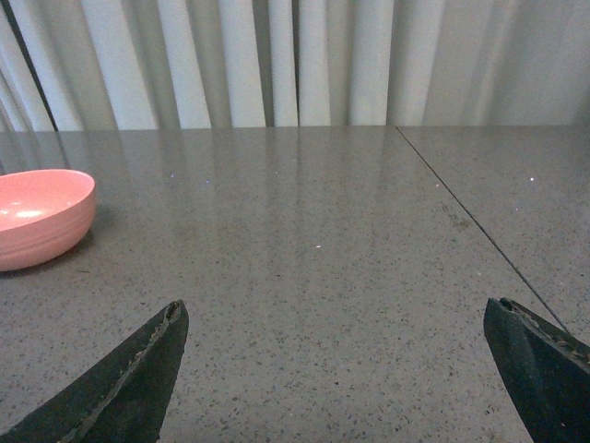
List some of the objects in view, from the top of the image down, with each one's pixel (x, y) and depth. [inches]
- white curtain: [76, 65], 27.5 in
- pink bowl: [44, 213], 15.1 in

